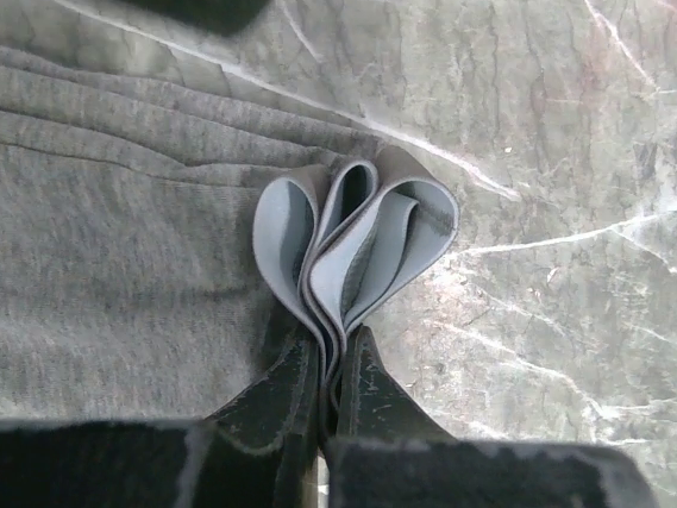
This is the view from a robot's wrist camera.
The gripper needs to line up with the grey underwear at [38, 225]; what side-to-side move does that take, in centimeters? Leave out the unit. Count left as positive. +7.9
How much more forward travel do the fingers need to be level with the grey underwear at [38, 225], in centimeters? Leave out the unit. 1.3
